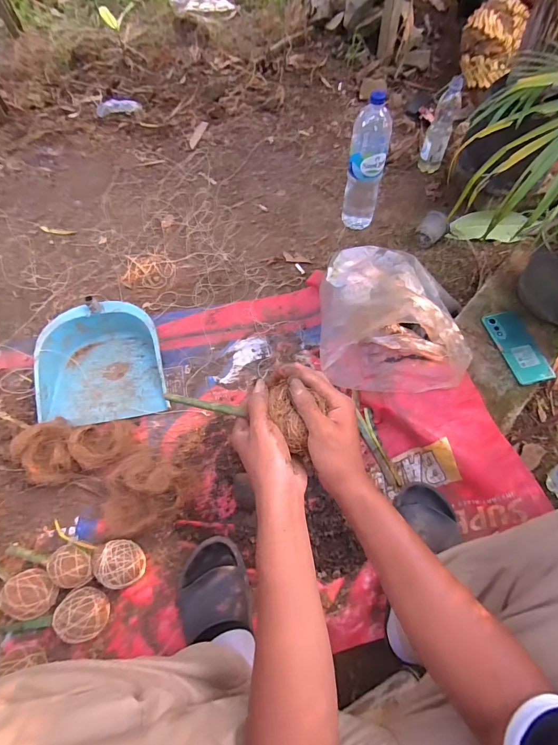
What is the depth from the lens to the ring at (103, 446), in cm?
66.6
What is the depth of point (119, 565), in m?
0.564
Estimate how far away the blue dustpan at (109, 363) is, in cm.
76.5
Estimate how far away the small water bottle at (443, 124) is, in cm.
104.2
